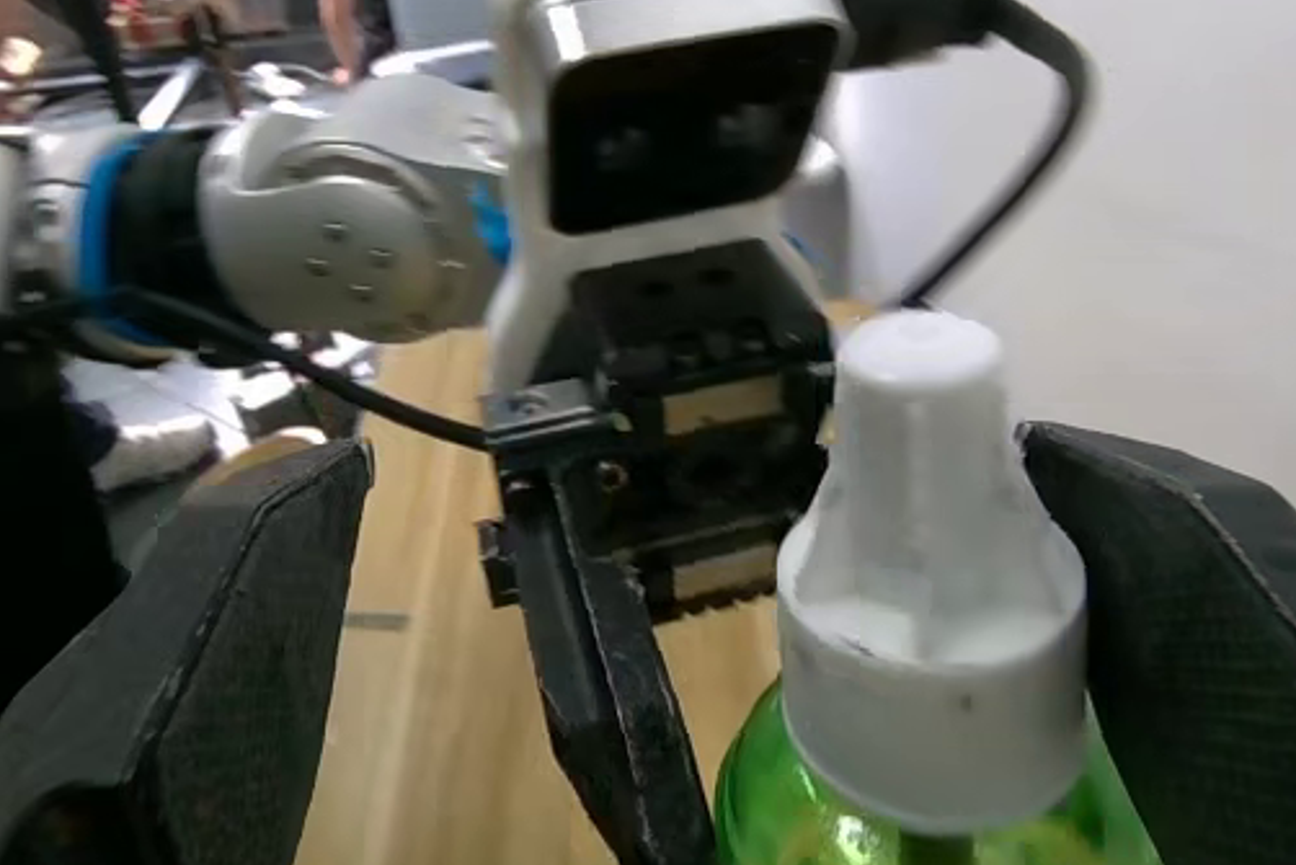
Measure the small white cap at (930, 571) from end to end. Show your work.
Actual size ≈ 4.3 cm
Edge pixels: (930, 313), (930, 832)
Size in pixels = 832 - 313 = 519 px
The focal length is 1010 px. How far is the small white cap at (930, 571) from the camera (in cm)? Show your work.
Distance from the camera = focal length · actual size / size in pixels = 1010 · 4.3 / 519 = 8.4 cm
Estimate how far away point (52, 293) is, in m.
0.249
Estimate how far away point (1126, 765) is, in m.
0.084
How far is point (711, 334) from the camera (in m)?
0.155
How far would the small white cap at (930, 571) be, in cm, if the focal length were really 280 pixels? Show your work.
Distance from the camera = focal length · actual size / size in pixels = 280 · 4.3 / 519 = 2.3 cm
